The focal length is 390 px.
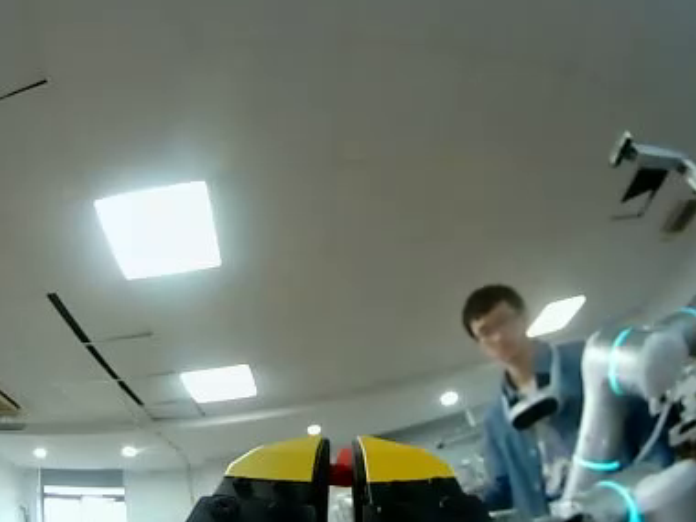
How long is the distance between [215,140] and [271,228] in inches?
24.60

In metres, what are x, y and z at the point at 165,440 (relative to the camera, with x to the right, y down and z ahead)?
(-2.066, 2.022, 3.712)

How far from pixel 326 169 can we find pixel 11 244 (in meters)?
1.817

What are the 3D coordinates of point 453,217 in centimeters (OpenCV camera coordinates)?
(66.3, -27.9, 237.6)

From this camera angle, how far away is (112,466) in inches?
162.29

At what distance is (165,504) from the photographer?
162.88 inches

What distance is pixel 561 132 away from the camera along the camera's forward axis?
2.029 m

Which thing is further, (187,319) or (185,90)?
(187,319)

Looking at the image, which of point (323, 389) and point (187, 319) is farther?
point (323, 389)

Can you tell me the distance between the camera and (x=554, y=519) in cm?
34.2

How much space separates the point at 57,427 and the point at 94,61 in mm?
3904

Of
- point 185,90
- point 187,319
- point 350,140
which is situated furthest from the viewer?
point 187,319

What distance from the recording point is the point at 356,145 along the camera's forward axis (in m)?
1.812

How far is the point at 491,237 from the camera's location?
2637 millimetres

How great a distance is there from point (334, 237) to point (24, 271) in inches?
75.31

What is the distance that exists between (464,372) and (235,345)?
2.862 m

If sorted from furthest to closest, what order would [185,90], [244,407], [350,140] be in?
[244,407] → [350,140] → [185,90]

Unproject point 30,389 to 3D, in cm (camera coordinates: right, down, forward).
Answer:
(-289.1, 114.1, 250.1)

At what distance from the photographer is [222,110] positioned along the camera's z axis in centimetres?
149.5

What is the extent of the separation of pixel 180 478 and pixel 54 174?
4663 millimetres

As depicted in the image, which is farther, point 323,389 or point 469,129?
point 323,389

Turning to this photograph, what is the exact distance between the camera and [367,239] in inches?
91.92

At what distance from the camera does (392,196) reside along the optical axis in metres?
2.124
